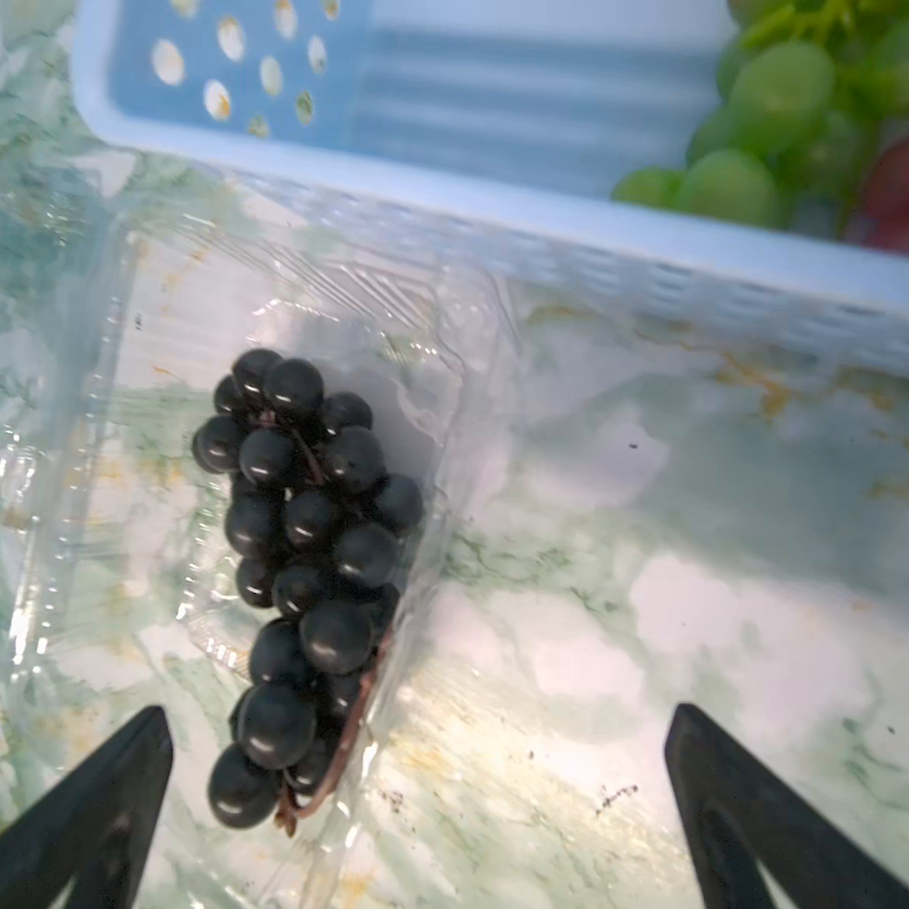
- the light-blue basket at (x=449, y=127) left-right relation to gripper: right
- the light-blue basket approach-axis distance ahead of gripper: 5.1 inches
- Up/down (gripper camera) from the gripper's centerline to the light-blue basket: up
